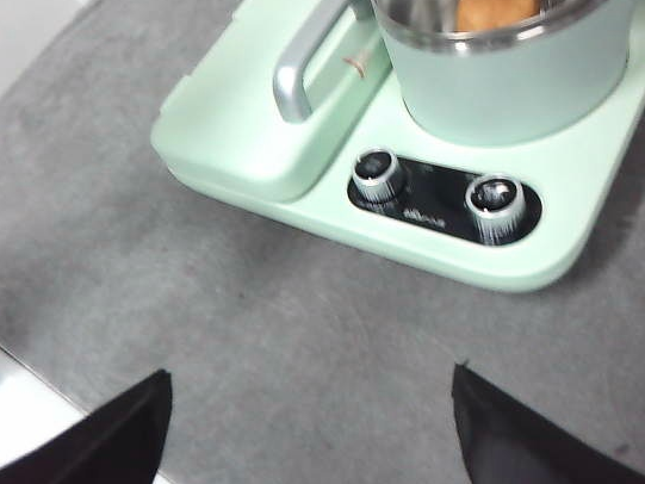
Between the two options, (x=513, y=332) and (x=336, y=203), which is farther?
(x=336, y=203)

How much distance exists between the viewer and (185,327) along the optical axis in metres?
0.451

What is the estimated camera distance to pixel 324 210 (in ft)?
1.285

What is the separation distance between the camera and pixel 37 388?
1.554 ft

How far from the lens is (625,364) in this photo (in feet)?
1.052

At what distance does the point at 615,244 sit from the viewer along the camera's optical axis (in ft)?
1.185

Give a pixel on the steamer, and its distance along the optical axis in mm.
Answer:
(506, 75), 317 mm

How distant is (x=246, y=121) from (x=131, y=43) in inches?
16.57

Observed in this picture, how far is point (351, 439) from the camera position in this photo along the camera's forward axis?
1.153 ft

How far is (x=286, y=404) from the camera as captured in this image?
380mm

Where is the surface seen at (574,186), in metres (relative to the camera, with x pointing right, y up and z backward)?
(0.153, 0.034, -0.333)

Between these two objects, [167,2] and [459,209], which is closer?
[459,209]

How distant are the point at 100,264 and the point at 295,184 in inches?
9.79

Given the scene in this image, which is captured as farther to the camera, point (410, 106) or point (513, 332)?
point (410, 106)

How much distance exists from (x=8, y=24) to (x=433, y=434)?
1.483 m

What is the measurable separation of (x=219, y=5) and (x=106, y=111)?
8.07 inches

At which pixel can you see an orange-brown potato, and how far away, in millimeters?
(498, 0), 328 millimeters

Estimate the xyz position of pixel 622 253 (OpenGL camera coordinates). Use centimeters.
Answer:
(19.6, -0.8, -35.7)

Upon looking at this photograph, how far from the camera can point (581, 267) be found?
0.361 metres
